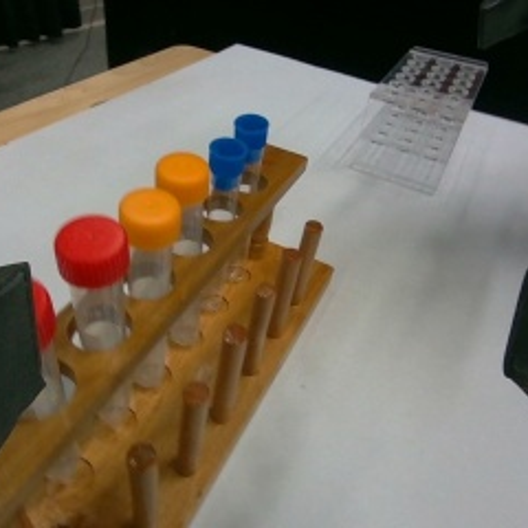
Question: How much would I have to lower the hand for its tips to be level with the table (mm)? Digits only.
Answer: 139

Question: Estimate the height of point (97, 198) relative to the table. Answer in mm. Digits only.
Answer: 0

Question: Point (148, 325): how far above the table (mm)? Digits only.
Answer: 85

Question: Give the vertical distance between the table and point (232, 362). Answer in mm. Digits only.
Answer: 62

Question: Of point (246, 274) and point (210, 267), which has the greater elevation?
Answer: point (210, 267)

